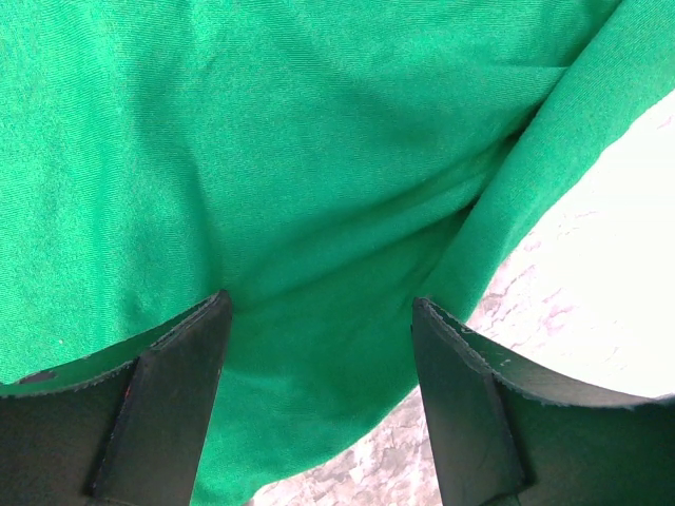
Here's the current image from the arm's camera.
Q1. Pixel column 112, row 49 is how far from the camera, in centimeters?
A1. 12.6 cm

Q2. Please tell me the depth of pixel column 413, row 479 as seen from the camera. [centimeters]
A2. 19.1 cm

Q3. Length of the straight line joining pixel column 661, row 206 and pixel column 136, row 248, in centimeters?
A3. 22.5 cm

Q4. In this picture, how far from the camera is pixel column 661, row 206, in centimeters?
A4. 18.9 cm

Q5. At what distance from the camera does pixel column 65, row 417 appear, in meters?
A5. 0.061 m

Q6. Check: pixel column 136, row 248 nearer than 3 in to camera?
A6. no

